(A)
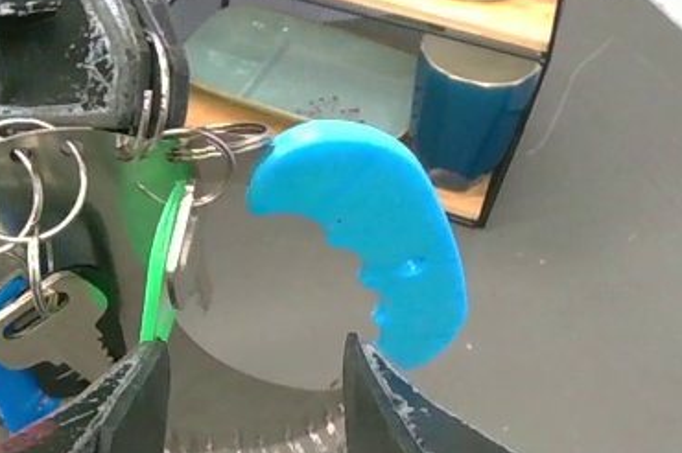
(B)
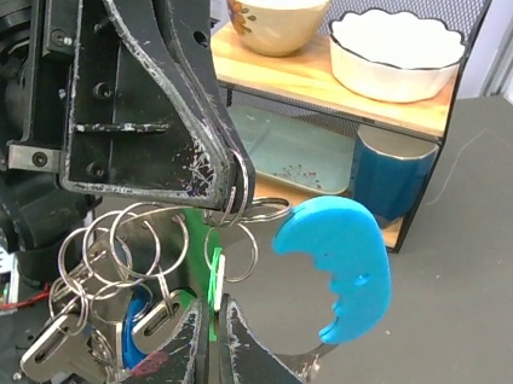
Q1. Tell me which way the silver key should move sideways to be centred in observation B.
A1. right

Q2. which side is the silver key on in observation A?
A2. left

